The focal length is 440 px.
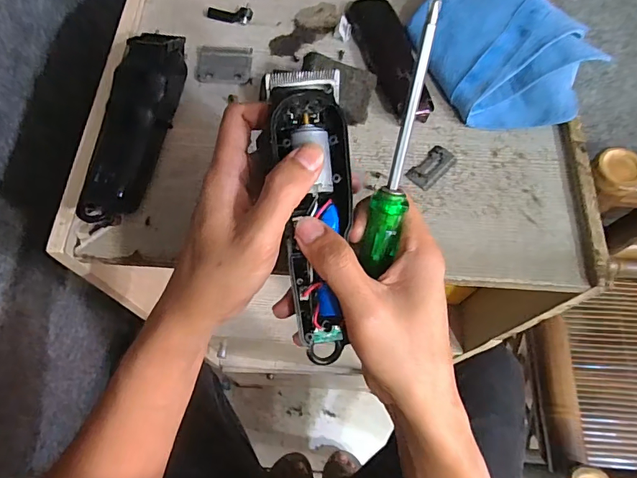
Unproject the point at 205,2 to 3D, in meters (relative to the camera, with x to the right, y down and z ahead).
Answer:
(-0.107, -0.224, 0.420)

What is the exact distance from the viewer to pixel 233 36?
0.40 meters

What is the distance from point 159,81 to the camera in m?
0.34

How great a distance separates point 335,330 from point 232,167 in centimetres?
11.6

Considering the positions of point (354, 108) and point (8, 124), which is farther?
point (8, 124)

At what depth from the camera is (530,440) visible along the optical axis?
790 mm

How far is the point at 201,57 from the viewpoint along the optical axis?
39.1cm

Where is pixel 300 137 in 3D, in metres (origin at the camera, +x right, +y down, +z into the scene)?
(-0.011, -0.060, 0.260)

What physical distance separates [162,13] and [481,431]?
25.02 inches

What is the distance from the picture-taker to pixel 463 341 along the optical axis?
22.63 inches

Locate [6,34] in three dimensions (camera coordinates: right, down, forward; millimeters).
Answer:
(-320, -210, 448)

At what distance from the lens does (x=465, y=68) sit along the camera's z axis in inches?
14.32

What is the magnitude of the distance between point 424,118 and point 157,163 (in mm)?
220

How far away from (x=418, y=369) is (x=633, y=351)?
86.6 cm

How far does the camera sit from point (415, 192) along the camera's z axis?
13.59 inches

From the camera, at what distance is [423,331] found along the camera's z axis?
0.811 feet

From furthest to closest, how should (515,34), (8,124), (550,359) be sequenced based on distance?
(550,359), (8,124), (515,34)

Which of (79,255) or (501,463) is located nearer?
(79,255)

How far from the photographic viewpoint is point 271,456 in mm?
1077

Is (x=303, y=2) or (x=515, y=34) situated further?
(x=303, y=2)

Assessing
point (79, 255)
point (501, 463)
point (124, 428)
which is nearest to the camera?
point (124, 428)

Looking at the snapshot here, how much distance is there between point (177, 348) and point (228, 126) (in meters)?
0.14

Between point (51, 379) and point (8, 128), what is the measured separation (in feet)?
0.99
